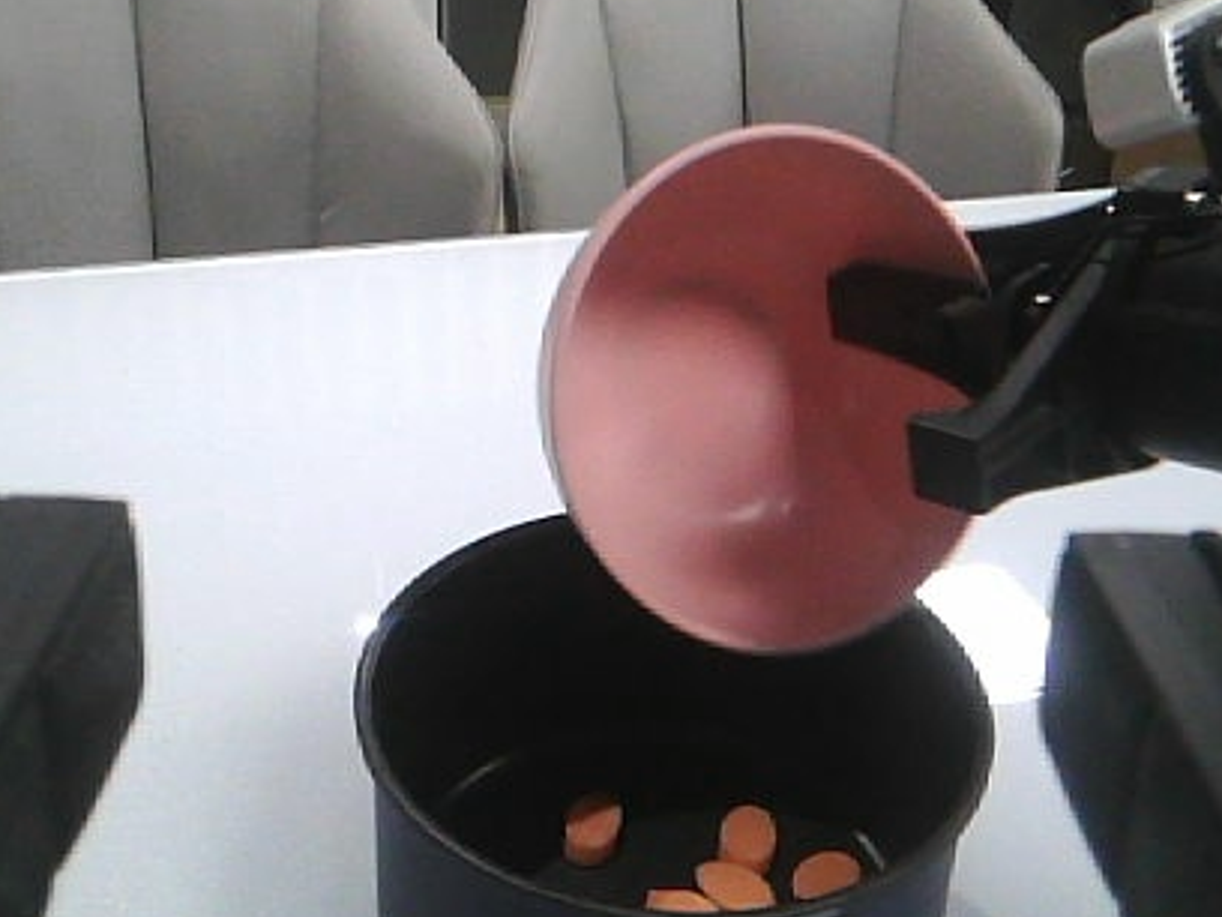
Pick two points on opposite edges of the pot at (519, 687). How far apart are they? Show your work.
Real size: about 14.8 cm
Edges: (375, 785), (980, 785)
Size in the image = 980 - 375 = 605 px
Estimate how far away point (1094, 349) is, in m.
0.35
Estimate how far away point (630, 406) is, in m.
0.40
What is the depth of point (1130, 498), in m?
0.67
